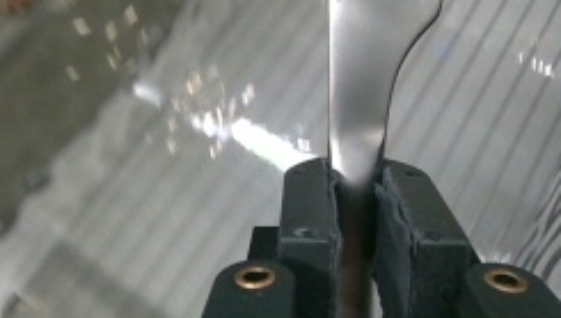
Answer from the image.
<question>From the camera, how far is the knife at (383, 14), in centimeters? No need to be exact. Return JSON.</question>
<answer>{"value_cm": 9}</answer>
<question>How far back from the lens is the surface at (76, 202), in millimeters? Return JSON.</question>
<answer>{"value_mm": 198}</answer>
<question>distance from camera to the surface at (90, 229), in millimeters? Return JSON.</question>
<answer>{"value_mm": 194}</answer>
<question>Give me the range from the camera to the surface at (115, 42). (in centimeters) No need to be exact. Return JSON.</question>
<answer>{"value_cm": 18}</answer>
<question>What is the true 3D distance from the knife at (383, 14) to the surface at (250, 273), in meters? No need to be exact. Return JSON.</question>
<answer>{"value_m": 0.05}</answer>
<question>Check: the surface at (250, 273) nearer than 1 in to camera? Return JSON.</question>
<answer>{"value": false}</answer>
